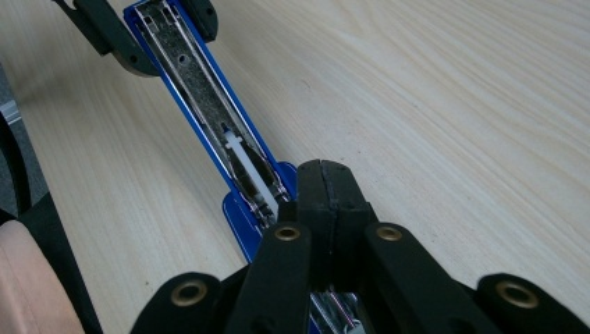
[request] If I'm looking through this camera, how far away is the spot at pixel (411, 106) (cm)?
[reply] approx. 19.7 centimetres
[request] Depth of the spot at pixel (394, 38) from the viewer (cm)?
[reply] approx. 22.2 centimetres
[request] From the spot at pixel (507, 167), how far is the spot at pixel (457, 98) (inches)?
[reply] approx. 2.1 inches
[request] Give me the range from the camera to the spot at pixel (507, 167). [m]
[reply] approx. 0.174 metres
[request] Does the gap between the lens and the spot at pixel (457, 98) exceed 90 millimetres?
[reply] yes
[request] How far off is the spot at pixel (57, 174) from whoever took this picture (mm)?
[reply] approx. 200 millimetres
